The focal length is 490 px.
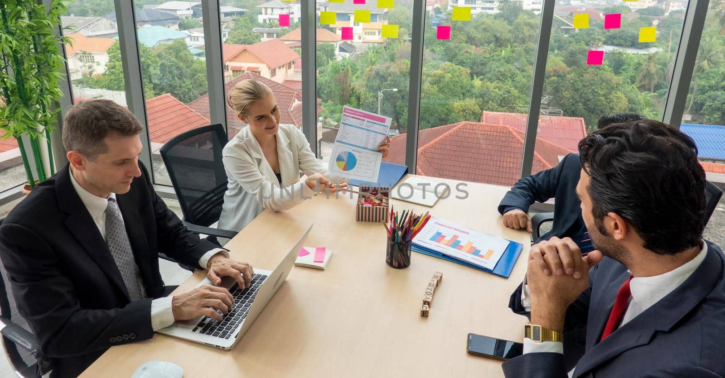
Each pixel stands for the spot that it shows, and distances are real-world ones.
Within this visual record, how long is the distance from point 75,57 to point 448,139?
3.25 meters

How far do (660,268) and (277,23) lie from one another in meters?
3.26

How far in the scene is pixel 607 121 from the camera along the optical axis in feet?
5.96

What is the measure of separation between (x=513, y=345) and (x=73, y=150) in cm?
141

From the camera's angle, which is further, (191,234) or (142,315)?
(191,234)

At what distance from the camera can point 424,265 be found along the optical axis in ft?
5.84

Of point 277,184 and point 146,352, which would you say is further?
point 277,184

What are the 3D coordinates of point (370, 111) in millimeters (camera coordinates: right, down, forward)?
(64, -591, 3719)

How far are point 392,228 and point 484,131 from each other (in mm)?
2034

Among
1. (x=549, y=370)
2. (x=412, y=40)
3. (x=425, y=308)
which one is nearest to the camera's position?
(x=549, y=370)

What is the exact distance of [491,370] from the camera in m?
1.27

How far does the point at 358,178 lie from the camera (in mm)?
2320

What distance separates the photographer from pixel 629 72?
10.2ft

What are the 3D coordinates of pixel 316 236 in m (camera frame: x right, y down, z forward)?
(-0.19, 0.19, 1.98)

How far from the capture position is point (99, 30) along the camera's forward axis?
405 cm

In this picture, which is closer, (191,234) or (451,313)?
(451,313)

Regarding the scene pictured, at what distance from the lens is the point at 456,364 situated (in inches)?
50.5

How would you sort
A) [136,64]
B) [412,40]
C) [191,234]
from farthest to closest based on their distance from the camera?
[136,64], [412,40], [191,234]

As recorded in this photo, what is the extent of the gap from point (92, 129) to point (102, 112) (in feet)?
0.22

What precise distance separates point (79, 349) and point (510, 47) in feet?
9.69

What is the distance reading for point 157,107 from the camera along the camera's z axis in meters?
4.20

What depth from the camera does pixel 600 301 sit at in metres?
1.27

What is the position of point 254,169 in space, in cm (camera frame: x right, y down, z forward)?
(-52, -9, 233)
